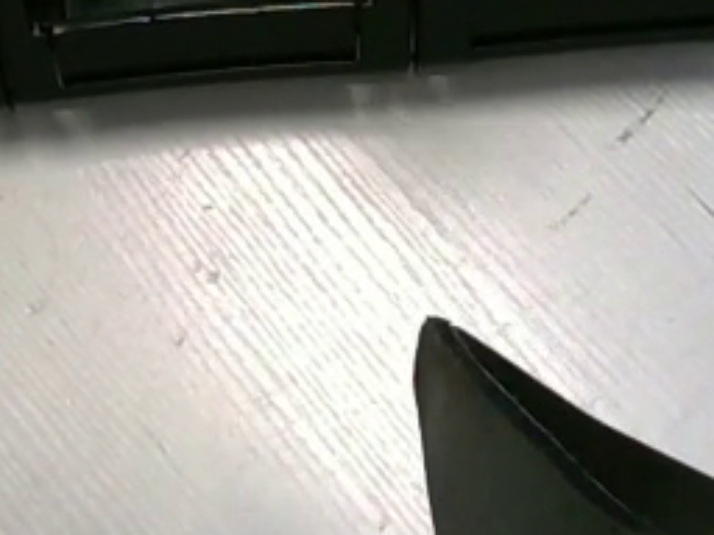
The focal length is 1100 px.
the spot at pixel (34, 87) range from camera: 0.32m.
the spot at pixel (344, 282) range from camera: 0.34m.
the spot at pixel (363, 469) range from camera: 0.33m.
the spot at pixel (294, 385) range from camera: 0.34m.
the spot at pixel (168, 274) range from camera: 0.34m.
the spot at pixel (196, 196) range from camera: 0.35m.
